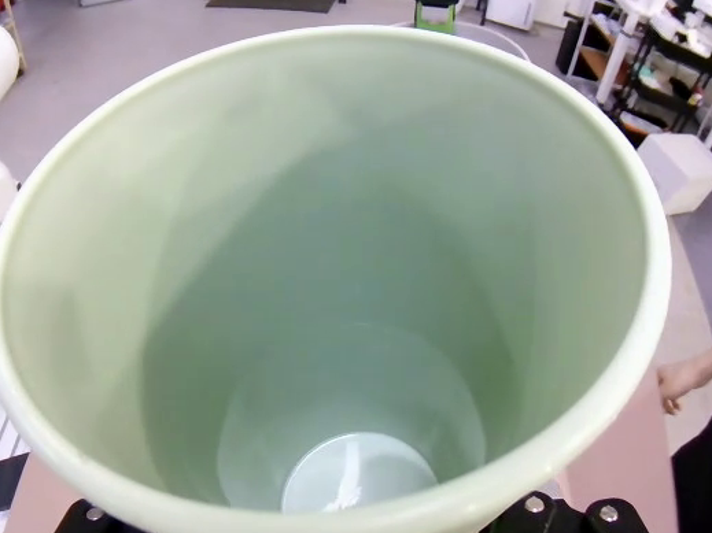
[INFO] nearer of the surface at [44, 81] and the surface at [554, 26]: the surface at [44, 81]
[INFO] farther target (the surface at [709, 69], the surface at [624, 60]): the surface at [624, 60]
[INFO] camera depth of the surface at [43, 47]: 2.70 m
[INFO] viewer distance to the surface at [132, 148]: 0.10 m
[INFO] the surface at [310, 78] distance to camera: 0.11 m
